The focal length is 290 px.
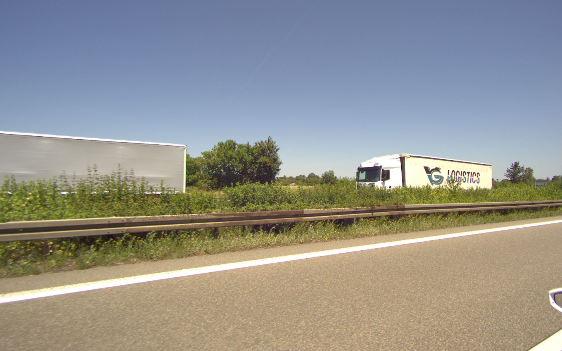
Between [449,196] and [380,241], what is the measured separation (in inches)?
262

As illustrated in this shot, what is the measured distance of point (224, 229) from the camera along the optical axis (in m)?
6.69

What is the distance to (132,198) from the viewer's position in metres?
6.49

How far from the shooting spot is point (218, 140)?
5001cm

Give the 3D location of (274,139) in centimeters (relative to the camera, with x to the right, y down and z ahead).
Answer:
(-150, -623, 4938)

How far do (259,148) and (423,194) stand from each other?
3748 centimetres

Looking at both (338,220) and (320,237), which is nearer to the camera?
(320,237)

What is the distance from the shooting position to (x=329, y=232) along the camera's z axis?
24.0 feet

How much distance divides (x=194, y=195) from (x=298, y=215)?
107 inches

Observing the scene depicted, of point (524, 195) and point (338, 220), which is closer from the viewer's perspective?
point (338, 220)

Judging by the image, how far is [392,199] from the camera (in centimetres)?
935

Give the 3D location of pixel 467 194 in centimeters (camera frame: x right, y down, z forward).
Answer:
(803, 72, 1255)

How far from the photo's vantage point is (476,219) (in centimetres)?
1091

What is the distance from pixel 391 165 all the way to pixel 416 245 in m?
16.5

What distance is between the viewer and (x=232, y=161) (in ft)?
154

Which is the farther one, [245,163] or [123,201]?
[245,163]

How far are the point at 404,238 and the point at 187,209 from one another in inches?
210

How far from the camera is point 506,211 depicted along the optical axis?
13.3 m

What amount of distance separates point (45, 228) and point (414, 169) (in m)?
23.6

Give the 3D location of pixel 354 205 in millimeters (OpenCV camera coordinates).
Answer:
(2034, 770, 8272)

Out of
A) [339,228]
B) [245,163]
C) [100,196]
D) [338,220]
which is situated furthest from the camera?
[245,163]

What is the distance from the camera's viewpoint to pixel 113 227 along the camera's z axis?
5285 mm

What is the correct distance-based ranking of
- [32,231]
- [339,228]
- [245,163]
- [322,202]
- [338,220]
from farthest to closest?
[245,163]
[338,220]
[322,202]
[339,228]
[32,231]
